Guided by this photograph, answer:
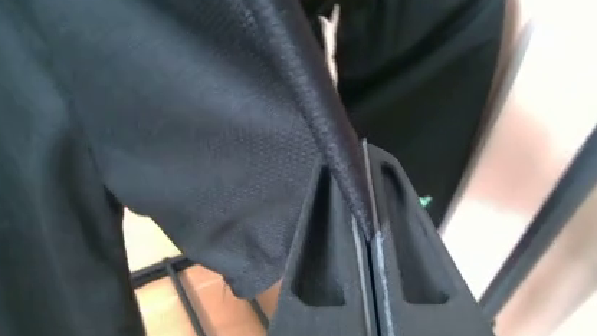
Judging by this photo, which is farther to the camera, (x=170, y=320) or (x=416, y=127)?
(x=170, y=320)

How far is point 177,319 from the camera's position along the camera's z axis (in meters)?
1.182

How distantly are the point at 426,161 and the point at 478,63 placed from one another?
0.145 metres

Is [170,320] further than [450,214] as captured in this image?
Yes

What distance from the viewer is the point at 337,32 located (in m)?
0.486

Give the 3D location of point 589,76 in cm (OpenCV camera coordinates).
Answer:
(27.9, -8.8, 43.0)

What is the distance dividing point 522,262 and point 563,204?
0.194 feet

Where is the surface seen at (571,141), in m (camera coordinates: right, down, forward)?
(0.288, -0.028, 0.471)

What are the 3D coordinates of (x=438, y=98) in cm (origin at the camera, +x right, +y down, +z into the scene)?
(16.0, -8.0, 52.6)

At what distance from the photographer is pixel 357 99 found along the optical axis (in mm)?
536

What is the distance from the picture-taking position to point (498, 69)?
1.686 feet

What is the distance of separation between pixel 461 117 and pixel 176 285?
95.1cm

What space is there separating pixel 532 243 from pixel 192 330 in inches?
40.60

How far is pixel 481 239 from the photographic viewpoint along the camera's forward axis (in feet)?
2.103

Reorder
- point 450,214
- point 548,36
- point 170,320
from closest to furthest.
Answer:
point 548,36 < point 450,214 < point 170,320

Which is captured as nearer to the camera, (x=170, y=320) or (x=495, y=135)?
(x=495, y=135)

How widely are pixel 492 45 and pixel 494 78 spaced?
5.2 centimetres

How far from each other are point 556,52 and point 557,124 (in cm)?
7.7

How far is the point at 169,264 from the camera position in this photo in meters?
1.296

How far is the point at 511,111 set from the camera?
0.510 metres

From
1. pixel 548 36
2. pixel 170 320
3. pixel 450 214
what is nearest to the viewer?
pixel 548 36

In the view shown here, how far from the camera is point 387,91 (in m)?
0.527

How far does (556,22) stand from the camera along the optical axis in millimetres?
434
